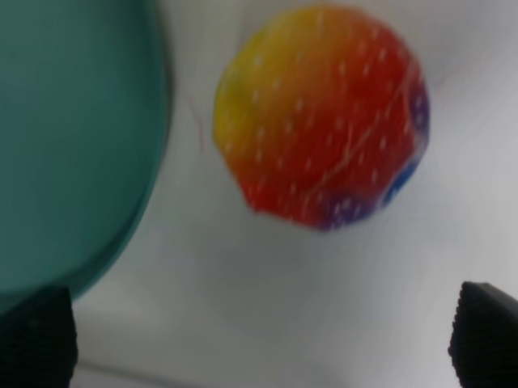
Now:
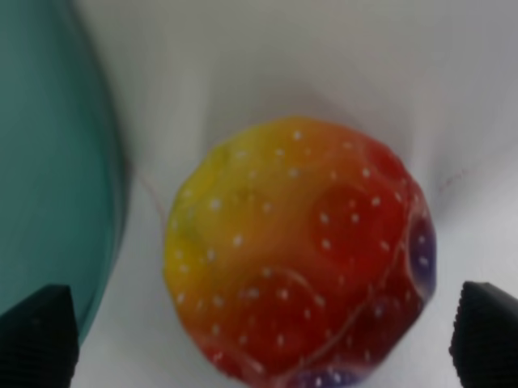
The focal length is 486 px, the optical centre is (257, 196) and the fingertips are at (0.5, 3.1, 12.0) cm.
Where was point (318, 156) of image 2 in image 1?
[337, 25]
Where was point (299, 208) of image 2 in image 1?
[323, 59]
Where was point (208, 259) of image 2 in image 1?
[252, 103]
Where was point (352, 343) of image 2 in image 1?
[363, 162]
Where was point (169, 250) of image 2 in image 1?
[219, 115]
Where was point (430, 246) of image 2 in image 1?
[425, 107]
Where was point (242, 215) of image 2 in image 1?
[279, 65]
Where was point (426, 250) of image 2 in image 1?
[422, 109]
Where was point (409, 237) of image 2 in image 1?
[408, 91]
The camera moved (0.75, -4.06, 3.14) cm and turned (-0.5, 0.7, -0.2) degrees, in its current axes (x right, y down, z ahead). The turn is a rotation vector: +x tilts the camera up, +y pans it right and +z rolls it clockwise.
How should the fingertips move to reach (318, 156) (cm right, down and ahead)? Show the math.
Match in image 1: (337, 25)
Lens distortion: small
Corrected for the turn = (337, 25) rotated by (0.5, -0.7, 0.2) degrees = (332, 21)
Parallax in y = 21 - 156 = -135 px
Pixels from centre = 21 - 196 = -175 px
Depth = (focal length * move down - pixels from centre * move ahead) / parallax = (486 * (-4.06) - (-175) * 3.14) / (-135) = (-1973.16 - (-549.5)) / (-135) = -1423.66 / (-135) = 10.5 cm
Right of the camera = (x - centre x) * depth / focal length = (318 - 257) * 10.5 / 486 = 1.3 cm
Down from the camera = (y - centre y) * depth / focal length = (156 - 196) * 10.5 / 486 = -0.9 cm
From the fingertips = (right, down, depth) - fingertips = (1.3, -0.9, 10.5) - (0.5, 3.1, 12.0) = (0.8, -4.0, -1.5) cm
If I closed now, would that point be between the fingertips? no
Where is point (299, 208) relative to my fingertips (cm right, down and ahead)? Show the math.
Match in image 1: (323, 59)
Lens distortion: small
Corrected for the turn = (323, 59) rotated by (0.5, -0.7, 0.2) degrees = (318, 55)
Parallax in y = 55 - 208 = -153 px
Pixels from centre = 55 - 196 = -141 px
Depth = (focal length * move down - pixels from centre * move ahead) / parallax = (486 * (-4.06) - (-141) * 3.14) / (-153) = (-1973.16 - (-442.74)) / (-153) = -1530.42 / (-153) = 10.0 cm
Right of the camera = (x - centre x) * depth / focal length = (299 - 257) * 10.0 / 486 = 0.9 cm
Down from the camera = (y - centre y) * depth / focal length = (208 - 196) * 10.0 / 486 = 0.2 cm
From the fingertips = (right, down, depth) - fingertips = (0.9, 0.2, 10.0) - (0.5, 3.1, 12.0) = (0.4, -2.9, -2.0) cm
If I closed now, would that point be between the fingertips? no
